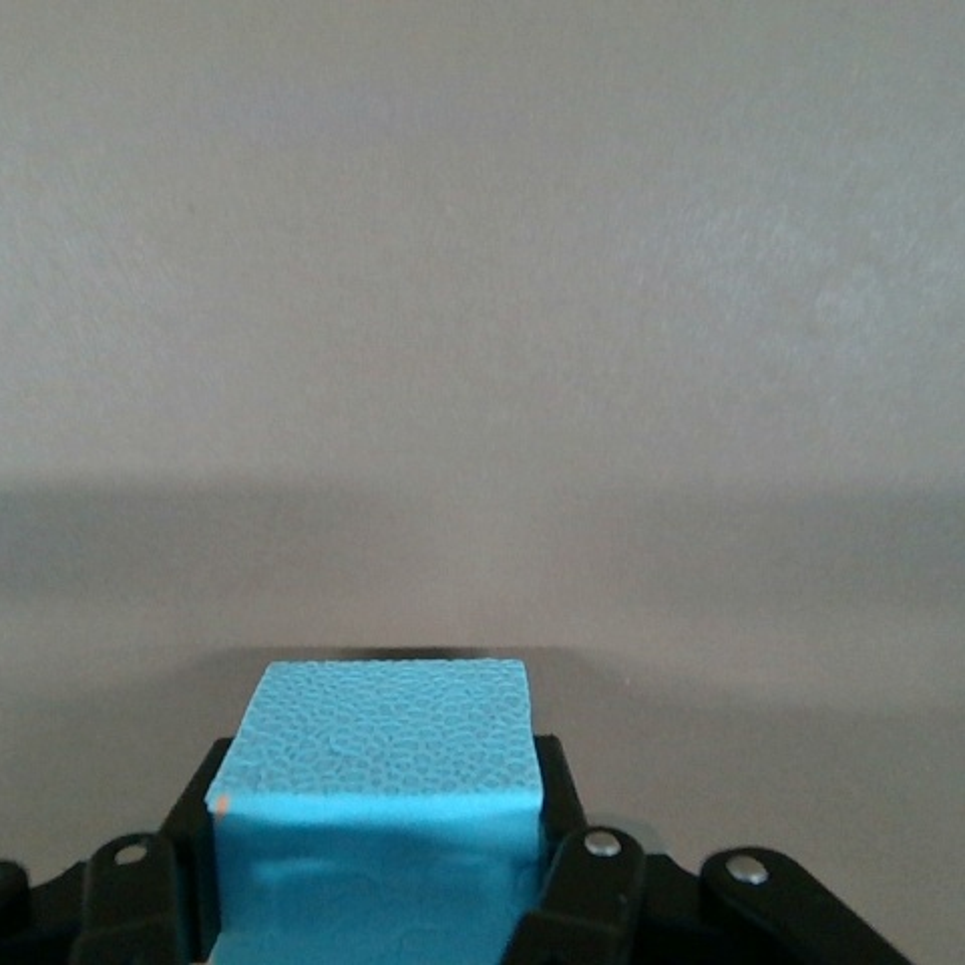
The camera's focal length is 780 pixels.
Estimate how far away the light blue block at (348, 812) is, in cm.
12.2
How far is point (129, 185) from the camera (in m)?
0.19
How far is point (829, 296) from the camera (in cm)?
19.2
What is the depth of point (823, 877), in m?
0.21
